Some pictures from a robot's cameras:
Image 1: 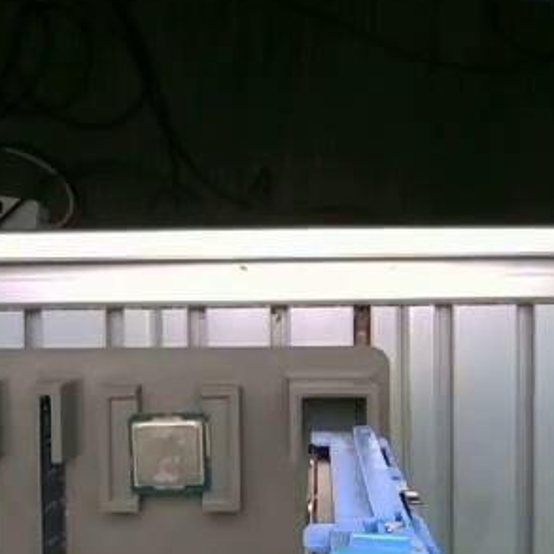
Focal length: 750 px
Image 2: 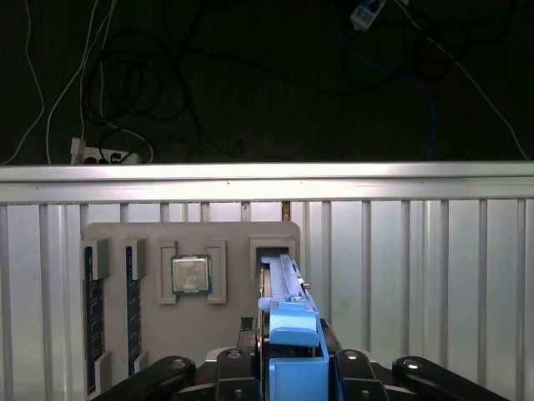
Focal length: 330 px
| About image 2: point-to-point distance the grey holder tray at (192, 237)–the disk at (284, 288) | 16.2cm |
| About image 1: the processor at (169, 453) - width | 3.7cm |
